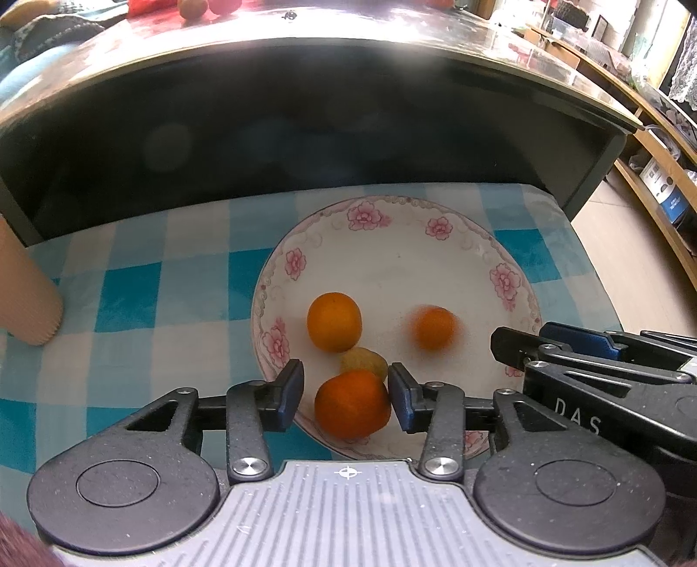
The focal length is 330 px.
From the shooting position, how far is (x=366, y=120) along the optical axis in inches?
8.31

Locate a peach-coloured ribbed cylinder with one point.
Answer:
(26,287)

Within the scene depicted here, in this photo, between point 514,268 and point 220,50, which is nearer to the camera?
point 220,50

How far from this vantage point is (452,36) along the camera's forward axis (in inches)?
7.38

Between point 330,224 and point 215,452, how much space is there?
0.168m

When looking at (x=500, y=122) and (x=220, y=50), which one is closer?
(x=220, y=50)

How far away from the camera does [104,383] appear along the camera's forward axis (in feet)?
0.572

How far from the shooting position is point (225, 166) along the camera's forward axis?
224 millimetres

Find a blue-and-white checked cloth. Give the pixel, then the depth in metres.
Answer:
(130,284), 0.214 metres

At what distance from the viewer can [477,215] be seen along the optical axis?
10.79 inches

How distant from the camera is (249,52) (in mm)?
144

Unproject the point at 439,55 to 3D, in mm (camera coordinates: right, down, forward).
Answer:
(58, -152, 160)

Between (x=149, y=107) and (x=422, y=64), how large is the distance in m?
0.180

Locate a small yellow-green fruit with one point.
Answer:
(363, 362)

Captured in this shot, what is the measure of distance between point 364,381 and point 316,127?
17.5 centimetres

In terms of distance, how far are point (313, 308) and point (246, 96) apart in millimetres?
143

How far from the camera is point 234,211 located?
250mm

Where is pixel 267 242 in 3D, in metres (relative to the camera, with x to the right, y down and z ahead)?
(-0.062, -0.041, 0.243)

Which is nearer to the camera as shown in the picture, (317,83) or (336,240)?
(317,83)

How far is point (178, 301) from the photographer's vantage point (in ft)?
0.697
